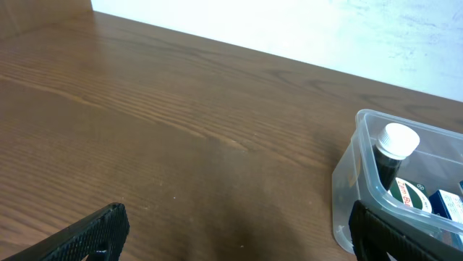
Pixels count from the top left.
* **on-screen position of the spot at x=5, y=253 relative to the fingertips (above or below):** Below.
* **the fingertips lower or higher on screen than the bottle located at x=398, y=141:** Lower.
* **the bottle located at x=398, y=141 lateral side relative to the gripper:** Right.
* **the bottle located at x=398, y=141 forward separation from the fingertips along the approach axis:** 11 cm.
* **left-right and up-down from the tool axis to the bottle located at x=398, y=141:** 15 cm right, then 3 cm down.
